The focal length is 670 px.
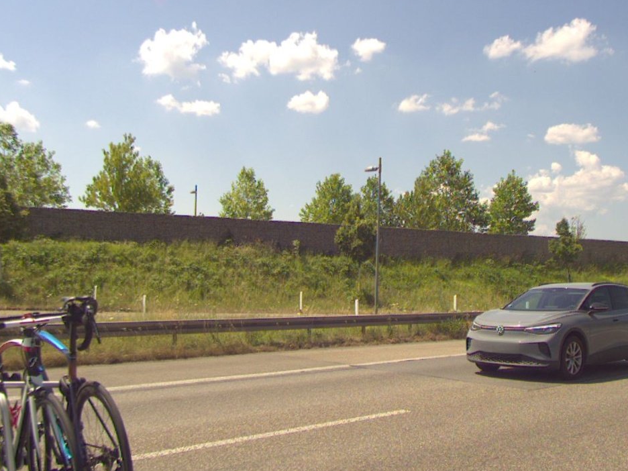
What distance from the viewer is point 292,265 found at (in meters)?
40.2

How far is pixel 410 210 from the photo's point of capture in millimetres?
51617

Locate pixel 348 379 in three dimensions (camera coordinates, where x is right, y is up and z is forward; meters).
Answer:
(0.55, -2.21, 10.52)

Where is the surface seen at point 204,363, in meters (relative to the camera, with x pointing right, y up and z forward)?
(-2.11, -2.39, 12.72)

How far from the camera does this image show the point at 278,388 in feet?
31.2

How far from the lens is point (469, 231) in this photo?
49921mm

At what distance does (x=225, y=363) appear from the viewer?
12.8 metres

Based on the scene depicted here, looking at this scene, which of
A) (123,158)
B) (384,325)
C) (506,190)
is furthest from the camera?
(506,190)

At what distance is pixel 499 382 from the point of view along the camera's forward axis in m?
10.3

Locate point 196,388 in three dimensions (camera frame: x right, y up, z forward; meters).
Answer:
(-1.71, -2.14, 9.52)

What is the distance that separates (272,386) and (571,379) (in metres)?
4.90

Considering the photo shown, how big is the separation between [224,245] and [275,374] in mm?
28438

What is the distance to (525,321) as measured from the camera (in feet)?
36.7

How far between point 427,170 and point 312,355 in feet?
153

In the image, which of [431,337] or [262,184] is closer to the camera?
[431,337]

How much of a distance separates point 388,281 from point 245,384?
33.2m

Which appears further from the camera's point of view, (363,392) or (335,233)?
(335,233)

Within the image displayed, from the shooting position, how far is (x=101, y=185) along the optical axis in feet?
130

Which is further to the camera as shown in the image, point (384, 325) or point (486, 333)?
point (384, 325)

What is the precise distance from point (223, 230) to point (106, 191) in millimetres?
7134

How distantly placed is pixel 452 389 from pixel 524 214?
57.9 m

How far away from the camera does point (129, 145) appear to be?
3930 cm

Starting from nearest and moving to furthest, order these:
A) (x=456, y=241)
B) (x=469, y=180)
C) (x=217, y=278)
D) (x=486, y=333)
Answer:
(x=486, y=333) < (x=217, y=278) < (x=456, y=241) < (x=469, y=180)
